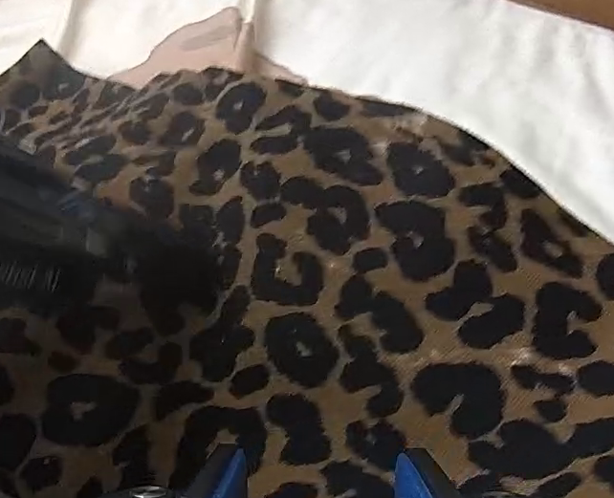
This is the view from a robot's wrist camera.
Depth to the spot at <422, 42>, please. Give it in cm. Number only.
38.5

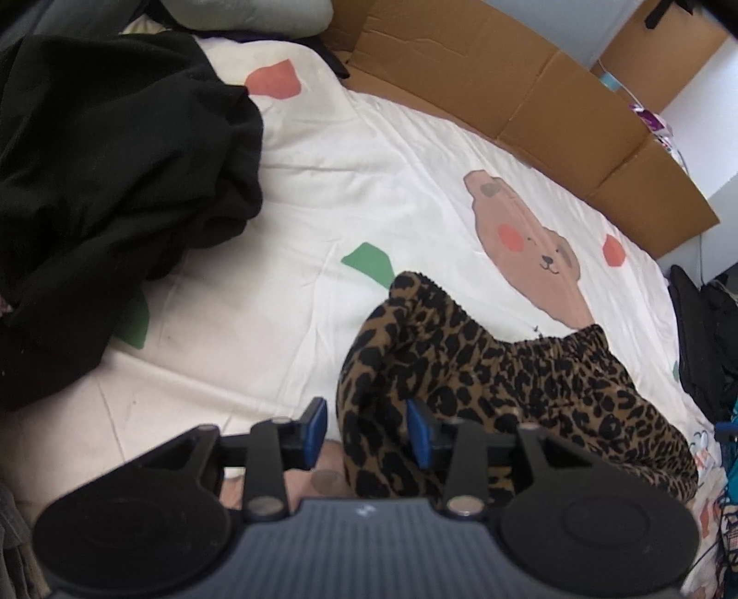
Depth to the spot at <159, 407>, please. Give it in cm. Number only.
17.9

